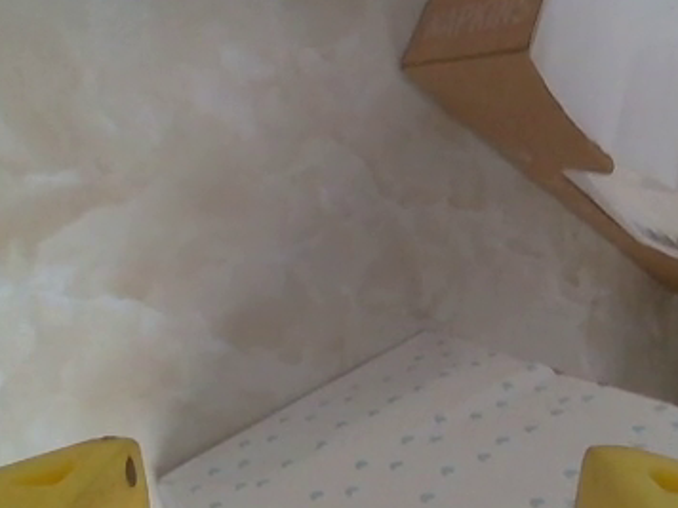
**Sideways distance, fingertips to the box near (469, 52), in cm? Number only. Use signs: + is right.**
+3.4

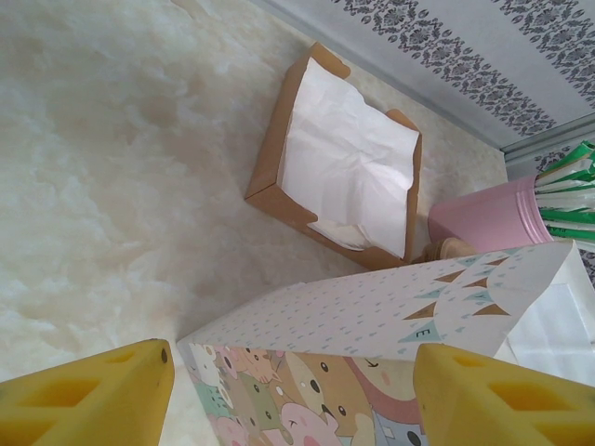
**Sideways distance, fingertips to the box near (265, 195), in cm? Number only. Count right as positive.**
-2.9

